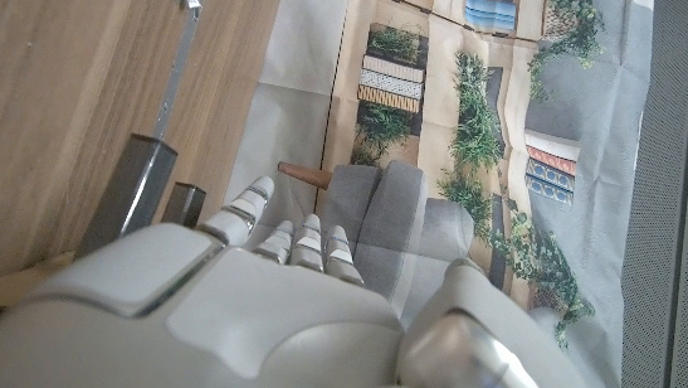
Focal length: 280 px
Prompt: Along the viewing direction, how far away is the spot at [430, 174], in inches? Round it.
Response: 20 inches

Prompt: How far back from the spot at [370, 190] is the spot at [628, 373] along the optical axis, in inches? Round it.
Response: 19 inches

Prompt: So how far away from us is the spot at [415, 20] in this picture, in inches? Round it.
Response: 23 inches

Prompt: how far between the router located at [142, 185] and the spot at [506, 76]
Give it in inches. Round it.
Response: 28 inches

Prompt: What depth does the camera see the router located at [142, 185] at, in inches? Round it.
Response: 4 inches

